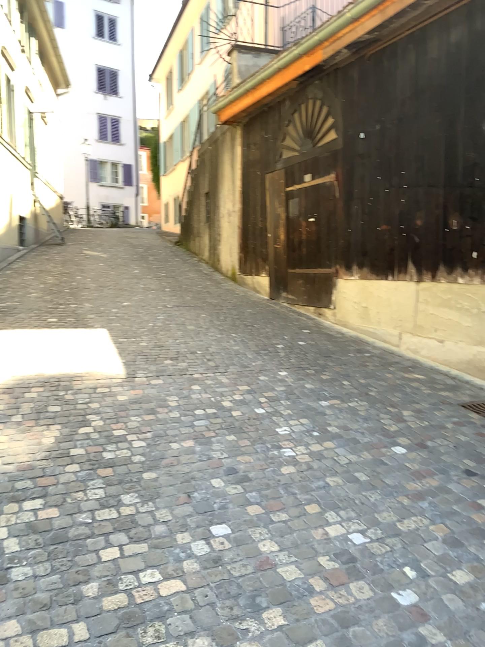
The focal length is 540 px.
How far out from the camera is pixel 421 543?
2629 millimetres

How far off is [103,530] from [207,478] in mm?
723

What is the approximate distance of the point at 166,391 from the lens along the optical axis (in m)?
4.46

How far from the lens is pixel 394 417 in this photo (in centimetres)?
421

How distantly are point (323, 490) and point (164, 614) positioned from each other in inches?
49.7

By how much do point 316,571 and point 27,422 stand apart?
2265 millimetres

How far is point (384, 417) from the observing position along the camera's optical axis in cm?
420

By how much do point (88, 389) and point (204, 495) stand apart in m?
1.83

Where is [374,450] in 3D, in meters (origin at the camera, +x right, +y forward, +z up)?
(0.88, 3.63, -0.86)

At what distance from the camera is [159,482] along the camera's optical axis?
9.96 ft

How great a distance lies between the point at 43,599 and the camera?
213 centimetres

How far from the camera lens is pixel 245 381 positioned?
4.85 meters

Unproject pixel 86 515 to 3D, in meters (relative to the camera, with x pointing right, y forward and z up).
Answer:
(-0.79, 2.69, -0.97)

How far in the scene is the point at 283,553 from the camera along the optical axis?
2.48 m

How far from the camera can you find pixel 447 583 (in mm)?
2348

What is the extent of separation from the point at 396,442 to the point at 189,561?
191 centimetres

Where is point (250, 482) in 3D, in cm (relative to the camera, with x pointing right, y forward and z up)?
(4, 310, -93)
